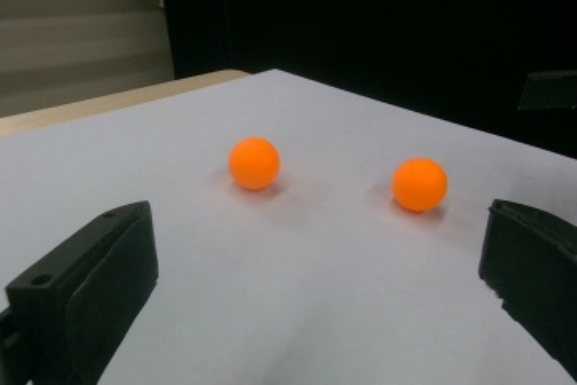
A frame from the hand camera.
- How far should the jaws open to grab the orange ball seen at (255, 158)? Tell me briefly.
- 1.5 inches or so.
